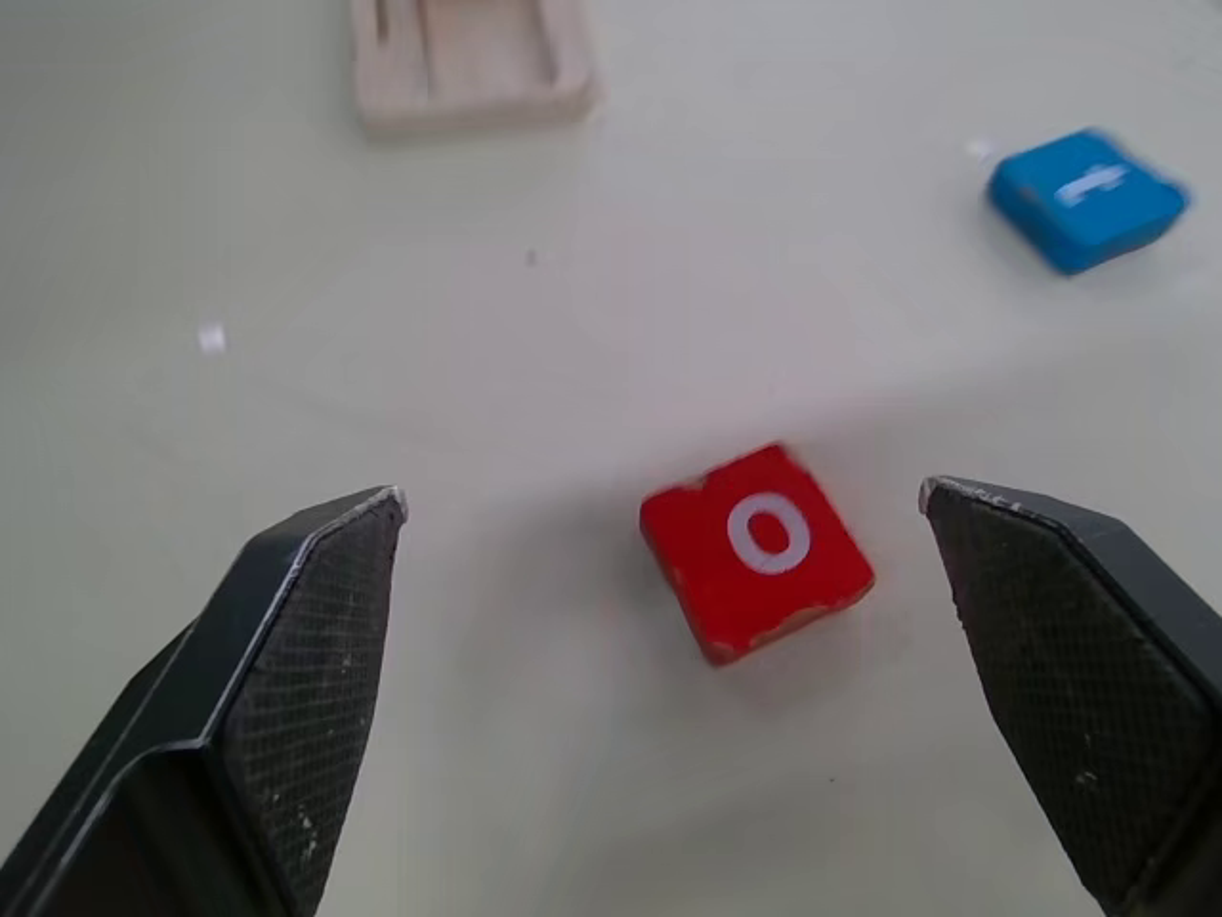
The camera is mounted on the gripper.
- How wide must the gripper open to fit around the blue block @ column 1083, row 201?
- 0.031 m
